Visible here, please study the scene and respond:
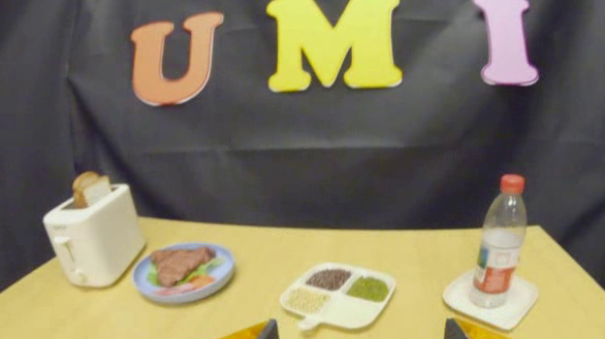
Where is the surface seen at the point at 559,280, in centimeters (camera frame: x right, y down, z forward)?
(44.3, 23.2, 42.8)

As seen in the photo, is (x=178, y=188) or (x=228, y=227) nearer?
(x=228, y=227)

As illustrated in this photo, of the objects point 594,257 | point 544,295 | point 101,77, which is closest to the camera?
point 544,295

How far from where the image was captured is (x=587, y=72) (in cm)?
62.3

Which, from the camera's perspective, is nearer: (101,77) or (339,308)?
(339,308)

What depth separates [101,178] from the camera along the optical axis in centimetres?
60.0

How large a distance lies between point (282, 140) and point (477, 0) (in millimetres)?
686

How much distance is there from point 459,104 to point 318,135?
374mm

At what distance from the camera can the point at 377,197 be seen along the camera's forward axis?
33.49 inches

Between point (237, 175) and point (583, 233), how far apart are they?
103.6 centimetres

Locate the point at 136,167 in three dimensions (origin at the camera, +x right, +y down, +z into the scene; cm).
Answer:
(-53.4, -1.1, 96.6)

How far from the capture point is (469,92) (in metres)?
0.748

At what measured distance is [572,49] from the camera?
24.98 inches

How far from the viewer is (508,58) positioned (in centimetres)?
70.3

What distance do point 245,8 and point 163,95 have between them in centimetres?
36.3

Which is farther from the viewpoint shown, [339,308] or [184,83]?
[184,83]

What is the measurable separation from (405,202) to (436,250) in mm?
242

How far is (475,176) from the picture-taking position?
2.591ft

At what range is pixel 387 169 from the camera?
83.0 cm

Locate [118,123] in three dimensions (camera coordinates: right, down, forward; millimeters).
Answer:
(-608, -171, 948)

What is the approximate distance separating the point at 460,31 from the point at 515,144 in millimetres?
380

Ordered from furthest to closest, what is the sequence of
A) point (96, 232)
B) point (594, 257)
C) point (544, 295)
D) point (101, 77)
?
point (101, 77)
point (594, 257)
point (96, 232)
point (544, 295)

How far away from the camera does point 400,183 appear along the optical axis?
2.729ft
